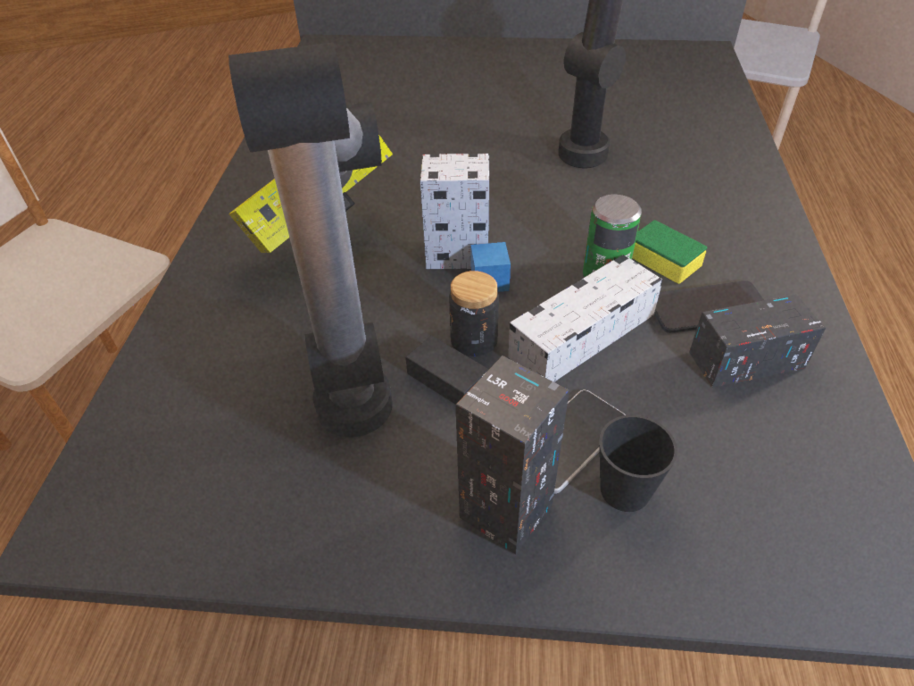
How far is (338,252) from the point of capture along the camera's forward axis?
0.64m

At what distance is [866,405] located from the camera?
847 mm

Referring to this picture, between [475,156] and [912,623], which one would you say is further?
[475,156]

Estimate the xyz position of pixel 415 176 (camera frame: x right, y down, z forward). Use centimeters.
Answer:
(-7.3, -29.2, 121.8)

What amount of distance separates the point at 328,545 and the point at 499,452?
24.0 centimetres

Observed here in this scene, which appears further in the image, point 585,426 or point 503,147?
point 503,147

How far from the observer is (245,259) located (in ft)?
3.50

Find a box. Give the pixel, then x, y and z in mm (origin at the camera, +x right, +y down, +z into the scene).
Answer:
(755,339), at (355, -4, 825)

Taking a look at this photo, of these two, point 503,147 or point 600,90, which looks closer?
point 600,90

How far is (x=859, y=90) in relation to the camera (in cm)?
305.9

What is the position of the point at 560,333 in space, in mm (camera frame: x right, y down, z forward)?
(127, -11, 850)

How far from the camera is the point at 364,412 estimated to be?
2.662 feet

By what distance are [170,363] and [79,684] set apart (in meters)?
0.90

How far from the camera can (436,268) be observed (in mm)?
1040

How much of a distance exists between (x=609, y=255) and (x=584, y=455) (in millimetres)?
304

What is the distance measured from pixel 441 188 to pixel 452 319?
0.619 ft

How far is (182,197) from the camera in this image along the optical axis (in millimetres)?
2593

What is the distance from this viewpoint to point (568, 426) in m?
0.82
